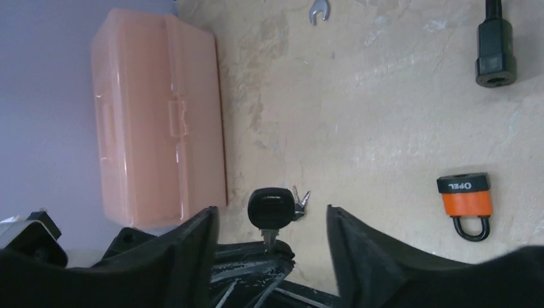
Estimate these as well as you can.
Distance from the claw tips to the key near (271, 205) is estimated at 0.4cm.
